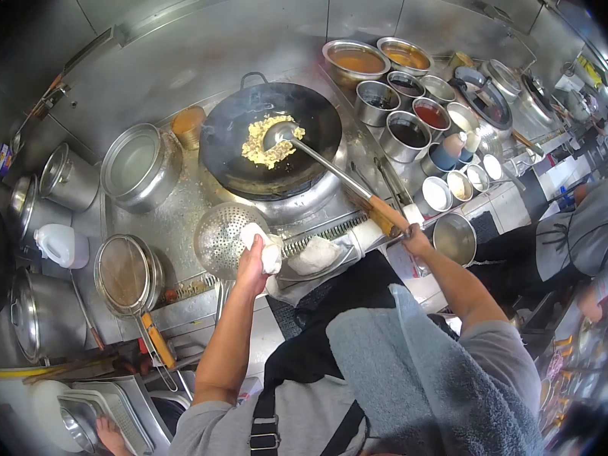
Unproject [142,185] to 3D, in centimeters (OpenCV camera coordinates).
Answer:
(-60.9, -16.1, 71.8)

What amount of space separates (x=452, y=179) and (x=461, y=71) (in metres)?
0.91

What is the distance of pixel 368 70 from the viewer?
3.365 feet

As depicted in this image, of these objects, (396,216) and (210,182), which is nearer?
(396,216)

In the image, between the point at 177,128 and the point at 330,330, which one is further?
the point at 177,128

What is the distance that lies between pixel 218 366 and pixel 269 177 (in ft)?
1.83

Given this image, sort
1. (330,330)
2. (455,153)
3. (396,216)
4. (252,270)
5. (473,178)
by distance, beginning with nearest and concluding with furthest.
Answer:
(330,330), (252,270), (396,216), (455,153), (473,178)

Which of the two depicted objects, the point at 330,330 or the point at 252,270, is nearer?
the point at 330,330

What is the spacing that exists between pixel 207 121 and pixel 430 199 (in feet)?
2.50

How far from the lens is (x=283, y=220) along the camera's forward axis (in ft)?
2.53

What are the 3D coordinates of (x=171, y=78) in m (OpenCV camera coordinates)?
(-0.640, -0.732, 0.829)

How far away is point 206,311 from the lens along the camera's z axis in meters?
0.67

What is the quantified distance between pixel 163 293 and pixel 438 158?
3.697 ft

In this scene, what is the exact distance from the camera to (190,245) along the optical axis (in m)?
0.78

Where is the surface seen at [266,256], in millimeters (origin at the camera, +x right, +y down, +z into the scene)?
(-79, 60, 486)

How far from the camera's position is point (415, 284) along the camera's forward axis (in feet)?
4.70

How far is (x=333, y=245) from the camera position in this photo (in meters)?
0.68

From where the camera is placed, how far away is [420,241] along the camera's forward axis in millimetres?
559

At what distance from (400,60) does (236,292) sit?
1.30 m

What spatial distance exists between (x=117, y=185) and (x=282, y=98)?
75.0 cm

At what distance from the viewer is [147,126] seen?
72.4 cm

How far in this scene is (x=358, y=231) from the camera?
0.73 meters

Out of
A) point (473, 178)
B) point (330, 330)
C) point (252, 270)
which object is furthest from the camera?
point (473, 178)
